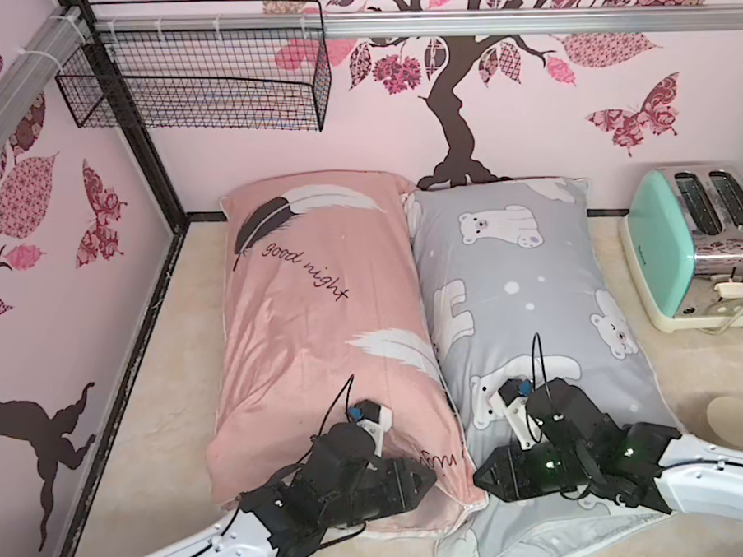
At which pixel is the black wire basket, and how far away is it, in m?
(241, 68), 0.980 m
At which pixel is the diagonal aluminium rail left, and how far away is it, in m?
(60, 39), 0.846 m
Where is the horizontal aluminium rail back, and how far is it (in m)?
(220, 21), 0.927 m
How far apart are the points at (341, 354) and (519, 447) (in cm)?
28.4
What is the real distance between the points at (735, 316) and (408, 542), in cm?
63.9
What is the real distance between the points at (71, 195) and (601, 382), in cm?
81.0
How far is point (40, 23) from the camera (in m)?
0.857
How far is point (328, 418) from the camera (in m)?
0.651
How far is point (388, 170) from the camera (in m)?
1.207
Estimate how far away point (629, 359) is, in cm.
86.5
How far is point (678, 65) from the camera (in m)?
1.055
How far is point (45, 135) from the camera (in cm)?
85.0
